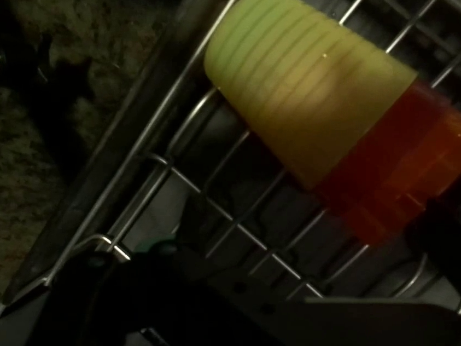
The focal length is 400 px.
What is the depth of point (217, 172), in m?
0.281
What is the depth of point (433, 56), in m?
0.230
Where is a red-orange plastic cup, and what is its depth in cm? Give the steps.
Location: (404, 162)
Opposite edges: (346, 224), (456, 109)
Span in the image = sqrt((456 - 346)^2 + (224 - 109)^2) = 159 px
Physical span ≈ 7.1 cm
Distance = focal length * physical span / span in the image = 400 * 7.1 / 159 = 17.9 cm
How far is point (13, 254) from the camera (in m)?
0.423
